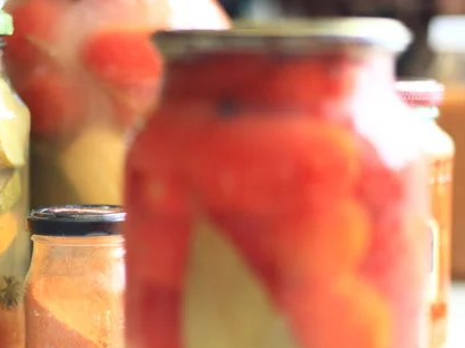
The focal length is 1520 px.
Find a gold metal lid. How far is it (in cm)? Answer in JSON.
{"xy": [289, 36], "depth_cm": 49.8}
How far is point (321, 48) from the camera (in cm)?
50.1
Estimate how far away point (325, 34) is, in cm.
49.9
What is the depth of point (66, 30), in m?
0.707
